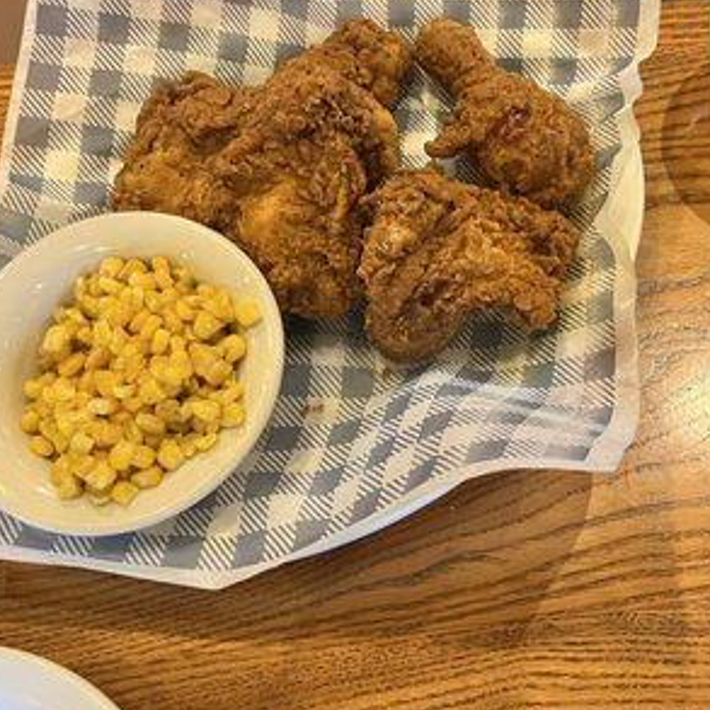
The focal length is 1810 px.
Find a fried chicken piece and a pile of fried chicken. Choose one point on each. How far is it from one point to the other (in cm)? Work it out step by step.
Fried chicken piece: at (279, 161), depth ~ 74.1 cm
Pile of fried chicken: at (362, 195), depth ~ 74.9 cm
Difference in the image plane ~ 3.6 cm
Depth difference = 74.9 - 74.1 = 0.8 cm
Straight-line distance = sqrt(difference in the image plane**2 + depth difference**2) = sqrt(3.6**2 + 0.8**2) = 3.7 cm
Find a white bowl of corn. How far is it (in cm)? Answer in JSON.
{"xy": [115, 374], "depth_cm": 70.5}
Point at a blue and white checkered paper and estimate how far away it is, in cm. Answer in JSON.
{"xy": [333, 379], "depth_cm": 74.4}
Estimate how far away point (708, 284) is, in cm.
74.5
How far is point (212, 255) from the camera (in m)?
0.728
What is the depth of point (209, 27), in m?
0.807
